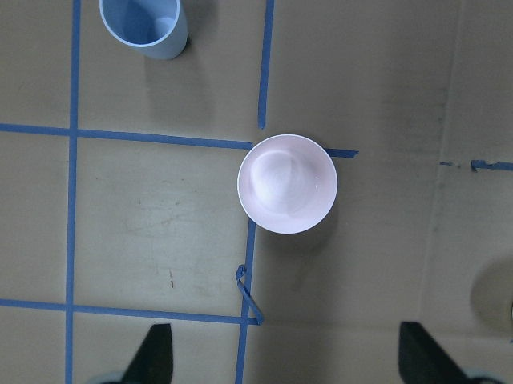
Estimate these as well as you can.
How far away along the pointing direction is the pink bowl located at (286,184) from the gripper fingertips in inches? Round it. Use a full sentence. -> The forward offset of the pink bowl located at (286,184) from the gripper's fingertips along the gripper's axis is 13 inches.
